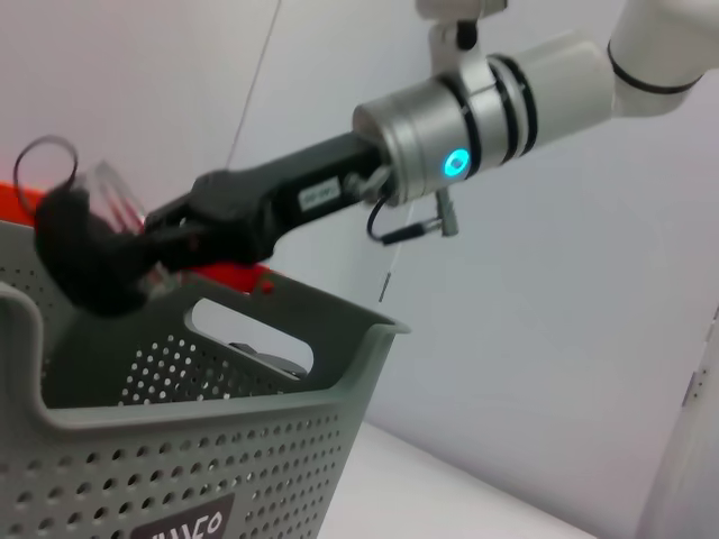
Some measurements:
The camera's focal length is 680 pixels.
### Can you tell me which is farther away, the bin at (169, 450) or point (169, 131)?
point (169, 131)

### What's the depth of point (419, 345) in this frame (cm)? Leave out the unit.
89.3

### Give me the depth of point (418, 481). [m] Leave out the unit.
0.750

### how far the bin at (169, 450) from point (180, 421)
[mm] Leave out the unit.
16

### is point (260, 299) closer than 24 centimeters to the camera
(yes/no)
No

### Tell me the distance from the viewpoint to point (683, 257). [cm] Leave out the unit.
77.2

